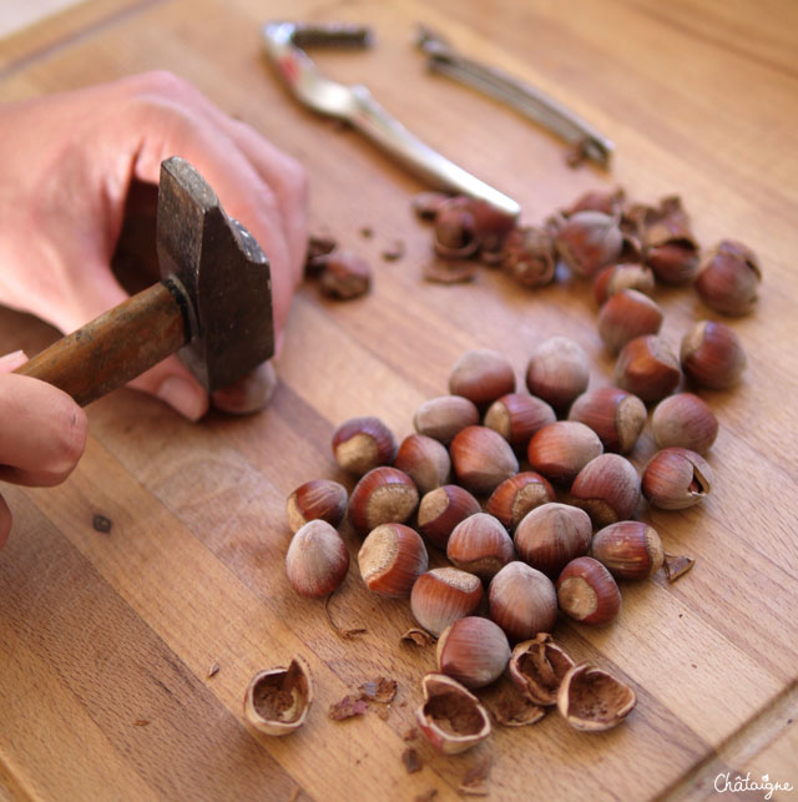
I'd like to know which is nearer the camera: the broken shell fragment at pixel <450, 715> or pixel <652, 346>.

the broken shell fragment at pixel <450, 715>

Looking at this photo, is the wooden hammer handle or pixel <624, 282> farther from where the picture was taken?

pixel <624, 282>

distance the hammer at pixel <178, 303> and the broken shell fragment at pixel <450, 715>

about 14 cm

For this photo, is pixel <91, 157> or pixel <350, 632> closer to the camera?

pixel <350, 632>

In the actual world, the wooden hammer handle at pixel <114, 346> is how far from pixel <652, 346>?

about 17 cm

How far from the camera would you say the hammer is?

about 41 cm

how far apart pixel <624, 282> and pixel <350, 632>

about 16 cm

